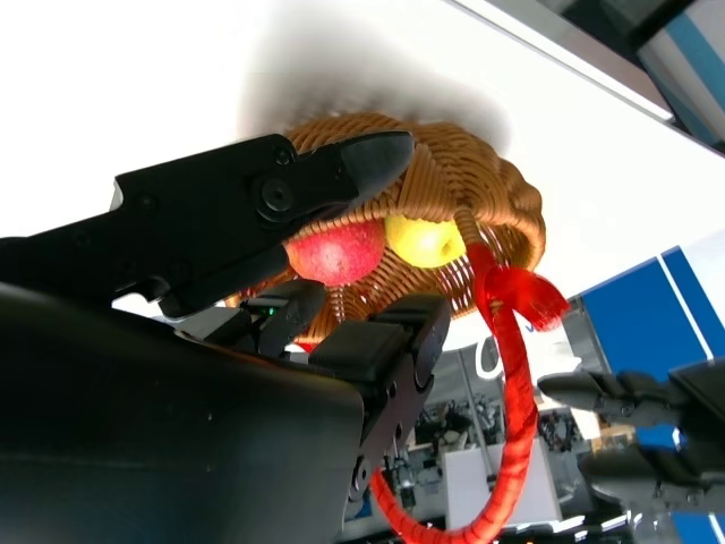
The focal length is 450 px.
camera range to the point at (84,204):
0.281 m
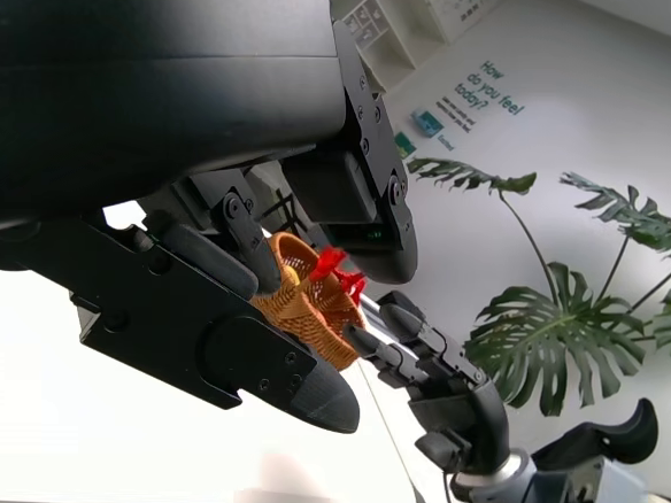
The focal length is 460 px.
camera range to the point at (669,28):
2.804 m
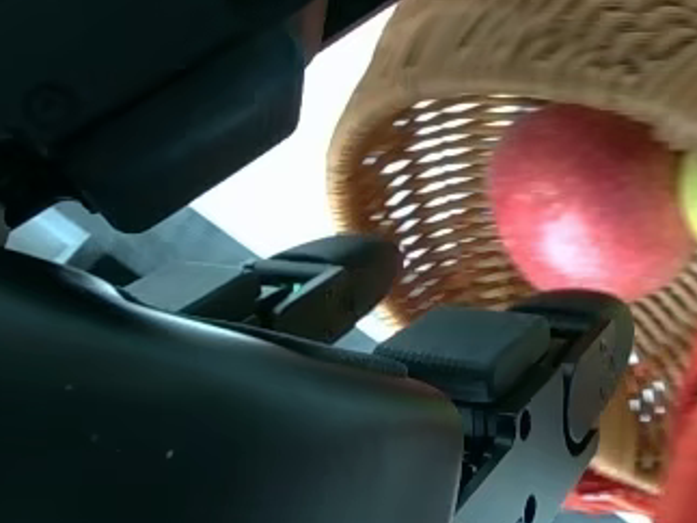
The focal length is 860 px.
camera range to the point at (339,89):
0.355 m
